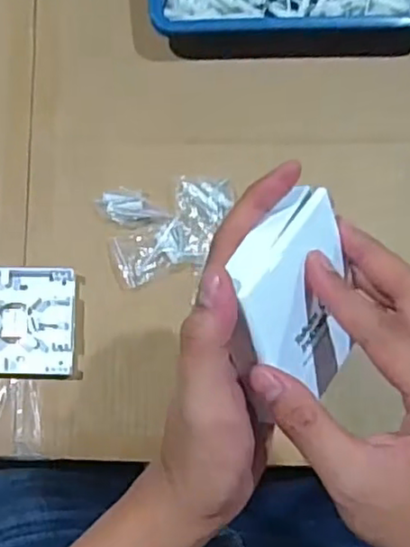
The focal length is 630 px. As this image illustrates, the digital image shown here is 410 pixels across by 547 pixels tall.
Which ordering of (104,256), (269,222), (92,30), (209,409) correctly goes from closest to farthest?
(209,409) < (269,222) < (104,256) < (92,30)

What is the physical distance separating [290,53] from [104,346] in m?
0.300

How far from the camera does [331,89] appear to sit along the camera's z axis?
58.3cm

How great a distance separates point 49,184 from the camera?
527 millimetres

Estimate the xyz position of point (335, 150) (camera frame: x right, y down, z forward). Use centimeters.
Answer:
(11.2, -10.4, 58.8)

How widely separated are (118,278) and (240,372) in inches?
9.16

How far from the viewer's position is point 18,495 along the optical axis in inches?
18.79

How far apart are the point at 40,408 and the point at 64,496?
2.84 inches

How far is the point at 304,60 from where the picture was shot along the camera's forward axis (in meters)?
0.583

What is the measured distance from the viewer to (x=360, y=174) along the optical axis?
58.9cm

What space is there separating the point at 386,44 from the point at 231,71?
0.131 m

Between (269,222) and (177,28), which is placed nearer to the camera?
(269,222)

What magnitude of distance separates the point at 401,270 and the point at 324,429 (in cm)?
8.7

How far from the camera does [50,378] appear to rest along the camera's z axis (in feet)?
1.601

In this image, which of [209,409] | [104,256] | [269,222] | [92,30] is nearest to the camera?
[209,409]

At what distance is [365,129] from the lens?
0.583m

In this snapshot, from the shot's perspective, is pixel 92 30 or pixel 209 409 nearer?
pixel 209 409

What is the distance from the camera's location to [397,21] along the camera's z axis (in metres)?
0.568

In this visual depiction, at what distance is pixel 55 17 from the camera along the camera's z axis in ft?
1.872

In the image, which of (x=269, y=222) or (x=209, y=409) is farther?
(x=269, y=222)

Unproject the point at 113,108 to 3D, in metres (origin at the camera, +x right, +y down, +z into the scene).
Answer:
(-0.080, -0.136, 0.545)

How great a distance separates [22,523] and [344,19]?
484 mm

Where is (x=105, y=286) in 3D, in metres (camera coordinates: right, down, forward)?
(-0.082, 0.012, 0.508)
